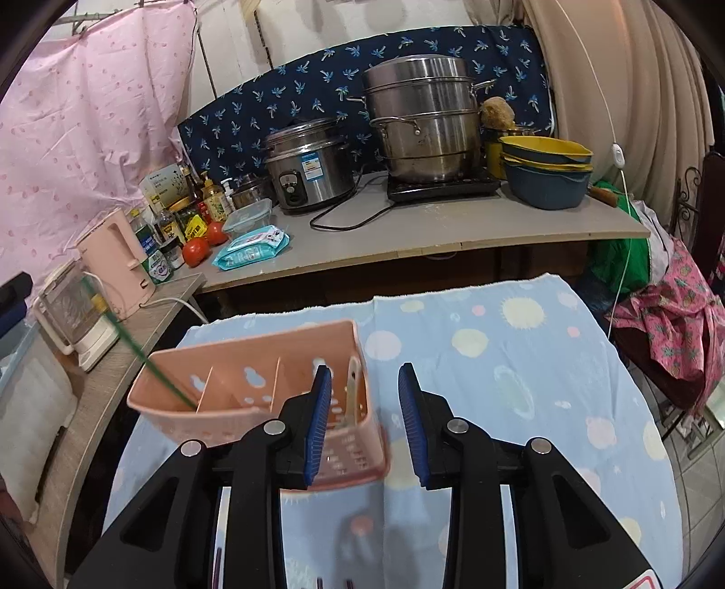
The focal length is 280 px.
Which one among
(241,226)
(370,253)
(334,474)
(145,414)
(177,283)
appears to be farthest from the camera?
(241,226)

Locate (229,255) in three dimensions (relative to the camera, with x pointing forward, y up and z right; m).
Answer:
(0.590, 0.113, -0.310)

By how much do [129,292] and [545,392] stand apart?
2.701 feet

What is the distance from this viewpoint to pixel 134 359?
37.1 centimetres

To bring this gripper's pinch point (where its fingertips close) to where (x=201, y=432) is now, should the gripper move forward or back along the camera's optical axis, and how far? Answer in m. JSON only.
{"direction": "forward", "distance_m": 0.027}

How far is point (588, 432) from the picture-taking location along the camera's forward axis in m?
0.189

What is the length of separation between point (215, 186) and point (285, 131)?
391mm

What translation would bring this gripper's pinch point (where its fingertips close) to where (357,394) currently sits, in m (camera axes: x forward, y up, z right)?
(0.064, -0.028, -0.006)

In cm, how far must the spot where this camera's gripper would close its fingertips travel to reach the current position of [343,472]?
13.2

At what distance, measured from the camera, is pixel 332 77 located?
0.721 metres

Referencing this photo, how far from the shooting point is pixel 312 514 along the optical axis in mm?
198

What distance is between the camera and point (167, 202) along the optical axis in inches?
32.98

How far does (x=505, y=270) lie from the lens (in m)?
0.630

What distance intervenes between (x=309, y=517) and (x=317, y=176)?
75.1 cm

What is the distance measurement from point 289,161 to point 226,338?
512 millimetres

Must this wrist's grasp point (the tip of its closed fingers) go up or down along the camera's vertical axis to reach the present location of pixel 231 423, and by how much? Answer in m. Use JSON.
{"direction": "down", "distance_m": 0.036}

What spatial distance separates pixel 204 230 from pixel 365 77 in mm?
693

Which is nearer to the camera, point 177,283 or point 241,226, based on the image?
point 177,283

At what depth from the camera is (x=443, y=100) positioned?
482mm

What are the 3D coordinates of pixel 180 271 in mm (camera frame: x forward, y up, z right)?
(726, 103, -564)

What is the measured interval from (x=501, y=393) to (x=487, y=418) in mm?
33

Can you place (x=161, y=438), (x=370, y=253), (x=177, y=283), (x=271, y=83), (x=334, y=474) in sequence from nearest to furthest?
(x=334, y=474), (x=161, y=438), (x=370, y=253), (x=177, y=283), (x=271, y=83)

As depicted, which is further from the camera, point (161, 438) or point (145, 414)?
point (161, 438)

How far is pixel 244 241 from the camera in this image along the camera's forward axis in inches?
23.91

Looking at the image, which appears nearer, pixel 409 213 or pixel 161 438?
pixel 161 438

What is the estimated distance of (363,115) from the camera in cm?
82.4

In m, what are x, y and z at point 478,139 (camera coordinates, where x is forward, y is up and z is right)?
(0.579, 0.418, 0.289)
